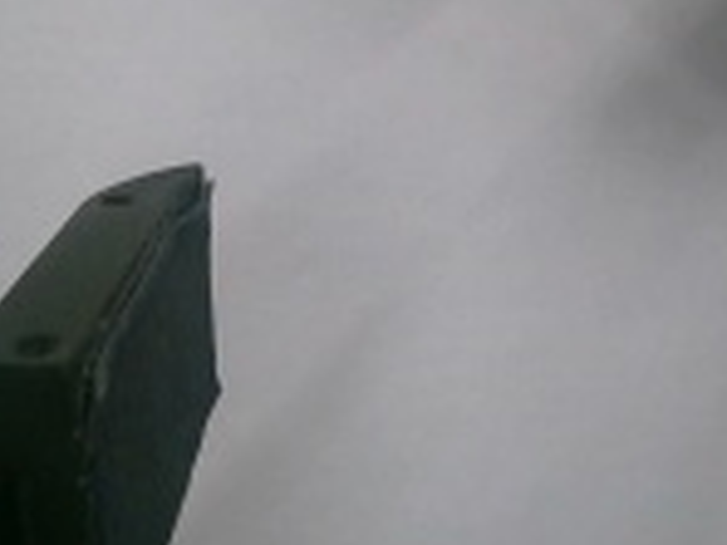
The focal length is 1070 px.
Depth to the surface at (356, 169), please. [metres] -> About 0.187 m.
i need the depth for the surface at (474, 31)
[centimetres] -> About 20.6 cm.
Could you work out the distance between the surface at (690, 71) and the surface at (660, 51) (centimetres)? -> Best guess: 0.7 cm.
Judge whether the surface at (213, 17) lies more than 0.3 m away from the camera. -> No
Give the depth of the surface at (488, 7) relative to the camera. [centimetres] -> Looks like 21.0 cm.
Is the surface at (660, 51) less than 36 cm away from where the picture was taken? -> Yes
